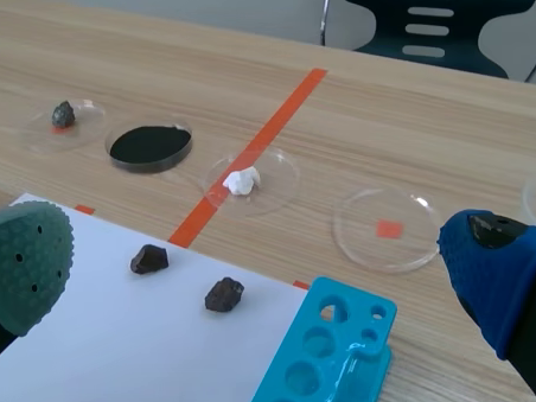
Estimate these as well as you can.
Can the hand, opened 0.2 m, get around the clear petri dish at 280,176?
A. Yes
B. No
A
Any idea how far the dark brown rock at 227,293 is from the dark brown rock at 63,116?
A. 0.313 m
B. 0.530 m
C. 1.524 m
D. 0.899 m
A
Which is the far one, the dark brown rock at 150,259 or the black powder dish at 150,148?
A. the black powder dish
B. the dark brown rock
A
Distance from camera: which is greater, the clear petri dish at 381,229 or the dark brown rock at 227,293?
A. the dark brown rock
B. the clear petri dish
B
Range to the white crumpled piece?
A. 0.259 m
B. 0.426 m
B
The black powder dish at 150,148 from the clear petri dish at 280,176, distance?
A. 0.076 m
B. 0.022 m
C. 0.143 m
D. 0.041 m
C
